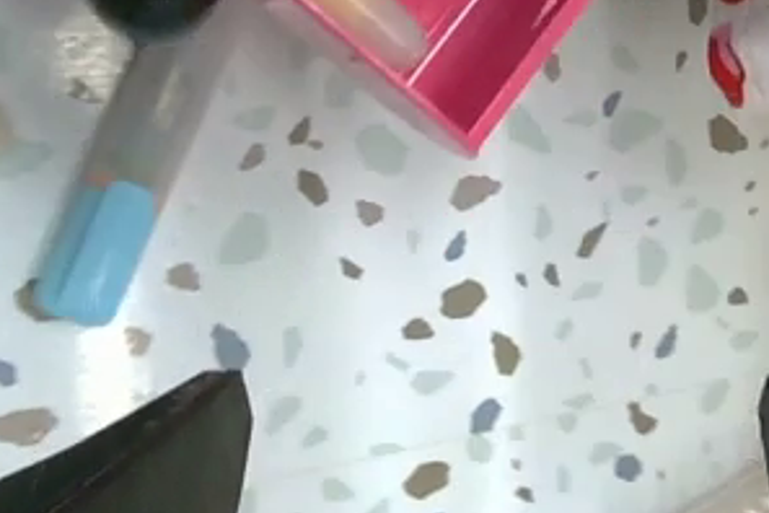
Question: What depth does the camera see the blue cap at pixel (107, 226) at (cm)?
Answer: The depth is 29.4 cm.

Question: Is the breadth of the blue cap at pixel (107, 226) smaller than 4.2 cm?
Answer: Yes

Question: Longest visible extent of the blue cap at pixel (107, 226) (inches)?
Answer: I'd guess 1.7 in.

